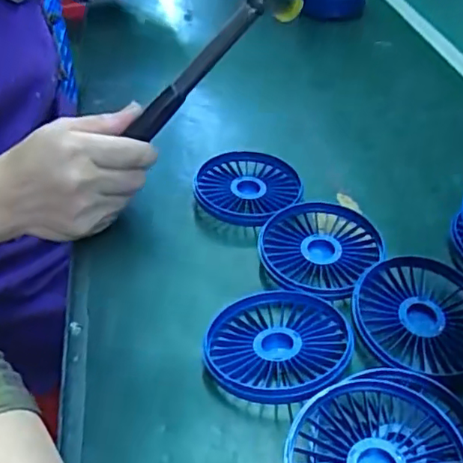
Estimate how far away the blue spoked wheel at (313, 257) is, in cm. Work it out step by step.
Edges: (258, 249), (383, 249)
True size ≈ 9.2 cm
Apparent size = 383 - 258 = 125 px
Focal length ≈ 570 px
Depth = focal length × true size / apparent size = 570 × 9.2 / 125 = 42.0 cm
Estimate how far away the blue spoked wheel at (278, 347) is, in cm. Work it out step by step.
Edges: (202, 347), (353, 347)
True size ≈ 9.2 cm
Apparent size = 353 - 202 = 151 px
Depth = focal length × true size / apparent size = 570 × 9.2 / 151 = 34.7 cm
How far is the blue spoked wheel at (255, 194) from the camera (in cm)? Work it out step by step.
Edges: (194, 189), (303, 189)
True size ≈ 8.9 cm
Apparent size = 303 - 194 = 109 px
Depth = focal length × true size / apparent size = 570 × 8.9 / 109 = 46.5 cm
